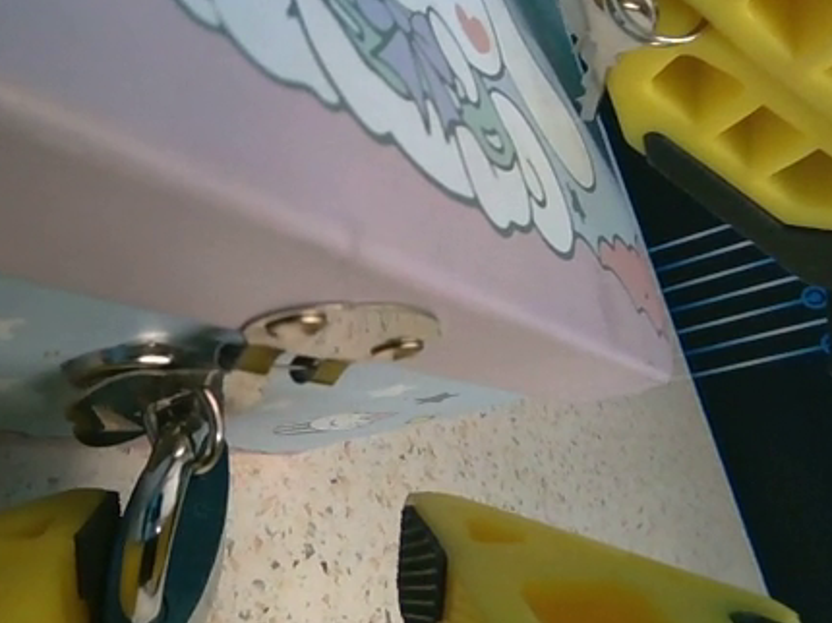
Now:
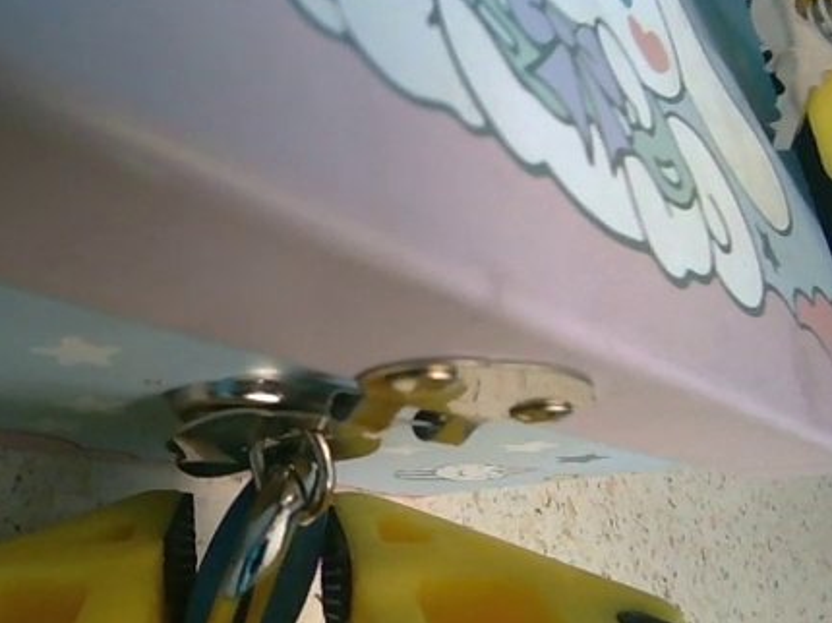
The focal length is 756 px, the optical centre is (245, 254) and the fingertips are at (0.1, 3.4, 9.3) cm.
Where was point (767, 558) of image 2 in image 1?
[595, 480]
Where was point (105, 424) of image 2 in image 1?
[2, 403]
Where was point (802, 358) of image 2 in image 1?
[604, 293]
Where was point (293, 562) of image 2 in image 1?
[193, 510]
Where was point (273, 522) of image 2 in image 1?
[168, 474]
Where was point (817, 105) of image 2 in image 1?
[614, 82]
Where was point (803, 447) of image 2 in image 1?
[609, 368]
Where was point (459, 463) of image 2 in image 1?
[331, 413]
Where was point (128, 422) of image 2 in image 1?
[25, 399]
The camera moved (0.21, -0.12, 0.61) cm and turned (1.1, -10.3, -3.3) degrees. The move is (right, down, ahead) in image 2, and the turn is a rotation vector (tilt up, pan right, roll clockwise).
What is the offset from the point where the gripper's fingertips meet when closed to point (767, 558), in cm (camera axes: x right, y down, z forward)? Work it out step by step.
In image 1: (595, 480)
Lens distortion: small
With the camera's turn undone = (595, 480) rotated by (-1.1, 10.3, 3.3) degrees = (764, 548)
Shift in y = 548 − 558 = -10 px
Pixels from centre = 548 − 254 = 294 px
Depth = (focal length × move down − pixels from centre × move ahead) ÷ shift = (756 × (-0.12) − 294 × 0.61) ÷ (-10) = (-90.72 − 179.34) ÷ (-10) = -270.06 ÷ (-10) = 27.0 cm
Right of the camera ≈ 18.9 cm
Down from the camera ≈ 11.0 cm
From the fingertips = (right, down, depth) − fingertips = (18.9, 11.0, 27.0) − (0.1, 3.4, 9.3) = (18.8, 7.6, 17.7) cm
If I closed now, would that point be between the fingertips? no
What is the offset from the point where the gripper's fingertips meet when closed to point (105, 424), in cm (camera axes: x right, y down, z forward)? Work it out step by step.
In image 1: (2, 403)
Lens distortion: small
With the camera's turn undone = (2, 403) rotated by (-1.1, 10.3, 3.3) degrees = (136, 402)
Shift in x = 136 − 105 = 31 px
Pixels from centre = 136 − 245 = -109 px
Depth = (focal length × move right − pixels from centre × move ahead) ÷ shift = (756 × 0.21 − (-109) × 0.61) ÷ 31 = (158.76 − (-66.49)) ÷ 31 = 225.25 ÷ 31 = 7.3 cm
Right of the camera = (x − centre x) × depth ÷ focal length = (105 − 245) × 7.3 ÷ 756 = -1.4 cm
Down from the camera = (y − centre y) × depth ÷ focal length = (424 − 254) × 7.3 ÷ 756 = 1.6 cm
From the fingertips = (right, down, depth) − fingertips = (-1.4, 1.6, 7.3) − (0.1, 3.4, 9.3) = (-1.5, -1.8, -2.0) cm
If I closed now, would that point be between the fingertips? no
